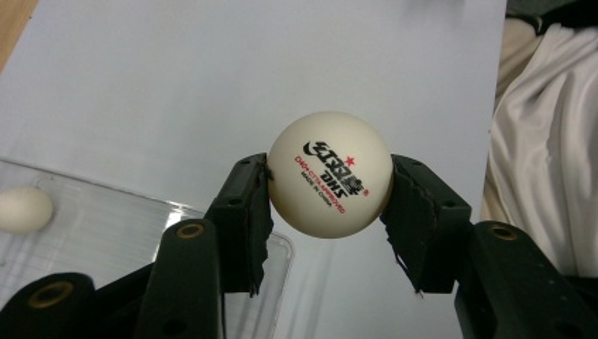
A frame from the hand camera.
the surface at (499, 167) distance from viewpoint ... 13.6 inches.
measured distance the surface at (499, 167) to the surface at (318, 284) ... 9.8 inches.
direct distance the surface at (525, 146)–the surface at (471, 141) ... 3.2 inches.
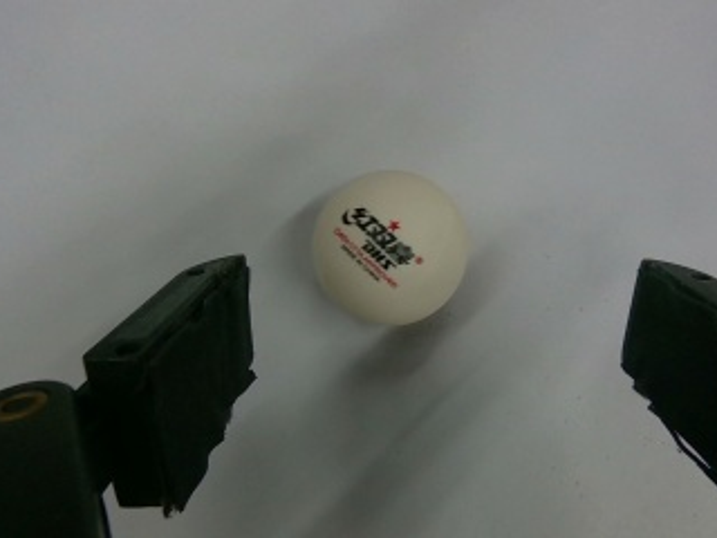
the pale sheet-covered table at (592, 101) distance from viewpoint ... 6.0 inches.
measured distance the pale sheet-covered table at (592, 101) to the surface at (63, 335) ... 6.9 inches.
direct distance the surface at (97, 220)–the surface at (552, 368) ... 5.5 inches.
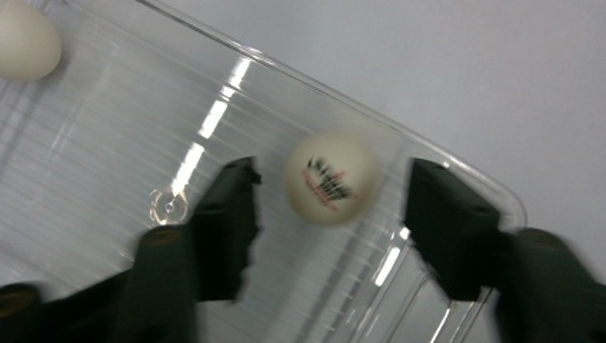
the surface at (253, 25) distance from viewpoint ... 6.8 inches.
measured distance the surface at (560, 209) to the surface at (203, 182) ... 7.8 inches.
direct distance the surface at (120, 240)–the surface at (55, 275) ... 1.7 inches.
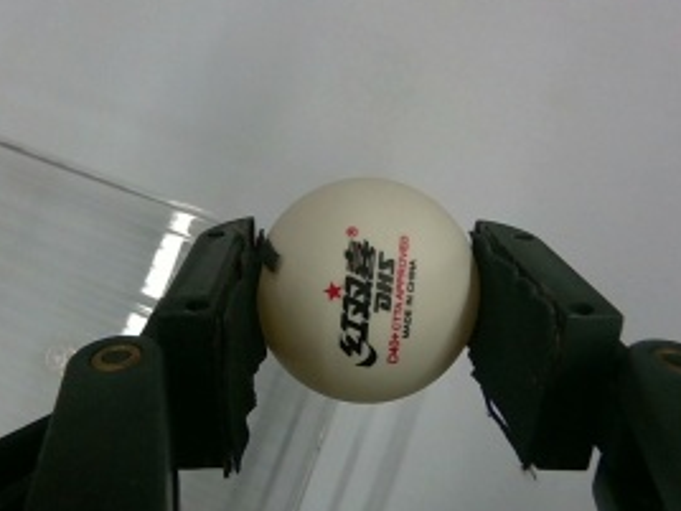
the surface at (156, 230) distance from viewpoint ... 10.4 inches.
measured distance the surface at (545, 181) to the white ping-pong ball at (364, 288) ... 8.2 inches.
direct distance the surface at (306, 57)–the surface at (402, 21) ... 2.0 inches.
